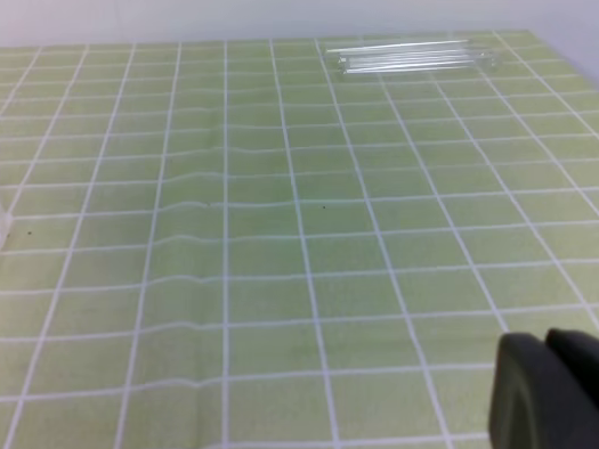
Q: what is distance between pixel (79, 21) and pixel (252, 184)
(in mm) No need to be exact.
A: 363
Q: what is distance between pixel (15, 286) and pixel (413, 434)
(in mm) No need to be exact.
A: 228
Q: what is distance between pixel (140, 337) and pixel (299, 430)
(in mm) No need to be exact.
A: 99
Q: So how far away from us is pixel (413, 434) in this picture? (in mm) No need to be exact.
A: 295
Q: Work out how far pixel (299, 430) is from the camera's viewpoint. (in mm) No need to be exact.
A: 296
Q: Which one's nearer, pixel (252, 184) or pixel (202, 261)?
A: pixel (202, 261)
